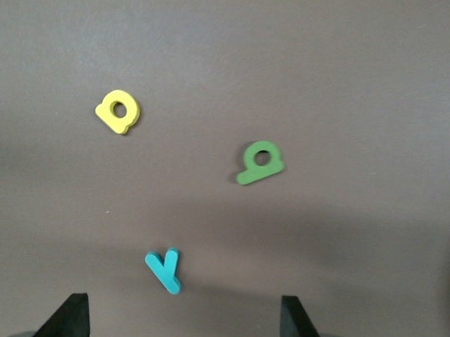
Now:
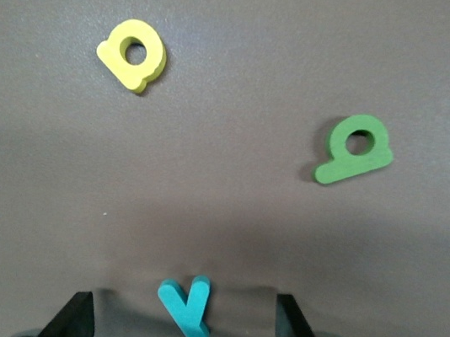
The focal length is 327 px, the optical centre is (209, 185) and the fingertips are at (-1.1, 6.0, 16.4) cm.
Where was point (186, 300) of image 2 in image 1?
[163, 263]
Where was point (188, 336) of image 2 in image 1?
[166, 286]
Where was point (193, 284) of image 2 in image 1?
[167, 253]
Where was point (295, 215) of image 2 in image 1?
[228, 205]
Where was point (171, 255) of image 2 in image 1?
[152, 235]
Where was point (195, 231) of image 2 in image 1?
[166, 219]
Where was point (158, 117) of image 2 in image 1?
[138, 148]
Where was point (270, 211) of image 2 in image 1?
[212, 203]
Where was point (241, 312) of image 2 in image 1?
[199, 269]
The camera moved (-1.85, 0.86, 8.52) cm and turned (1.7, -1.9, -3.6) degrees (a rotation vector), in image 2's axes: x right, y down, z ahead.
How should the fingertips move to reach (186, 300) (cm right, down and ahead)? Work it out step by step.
Match in image 1: (163, 263)
Lens distortion: small
With the camera's turn undone = (163, 263) rotated by (-1.7, 1.9, 3.6) degrees = (169, 270)
Disparity in y = 270 − 300 = -30 px
Pixels from centre = 270 − 185 = 85 px
Depth = (focal length × move down − pixels from centre × move ahead) ÷ disparity = (327 × 0.86 − 85 × 8.52) ÷ (-30) = (281.22 − 724.2) ÷ (-30) = -442.98 ÷ (-30) = 14.8 cm
Right of the camera = (x − centre x) × depth ÷ focal length = (186 − 209) × 14.8 ÷ 327 = -1.0 cm
Down from the camera = (y − centre y) × depth ÷ focal length = (300 − 185) × 14.8 ÷ 327 = 5.2 cm
From the fingertips = (right, down, depth) − fingertips = (-1.0, 5.2, 14.8) − (-1.1, 6.0, 16.4) = (0.1, -0.8, -1.6) cm
If I closed now, would that point be between the fingertips? yes
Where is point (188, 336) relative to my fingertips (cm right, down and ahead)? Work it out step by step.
Match in image 1: (166, 286)
Lens distortion: small
With the camera's turn undone = (166, 286) rotated by (-1.7, 1.9, 3.6) degrees = (170, 294)
Disparity in y = 294 − 336 = -42 px
Pixels from centre = 294 − 185 = 109 px
Depth = (focal length × move down − pixels from centre × move ahead) ÷ disparity = (327 × 0.86 − 109 × 8.52) ÷ (-42) = (281.22 − 928.68) ÷ (-42) = -647.46 ÷ (-42) = 15.4 cm
Right of the camera = (x − centre x) × depth ÷ focal length = (188 − 209) × 15.4 ÷ 327 = -1.0 cm
Down from the camera = (y − centre y) × depth ÷ focal length = (336 − 185) × 15.4 ÷ 327 = 7.1 cm
From the fingertips = (right, down, depth) − fingertips = (-1.0, 7.1, 15.4) − (-1.1, 6.0, 16.4) = (0.1, 1.1, -1.0) cm
If I closed now, would that point be between the fingertips? maybe
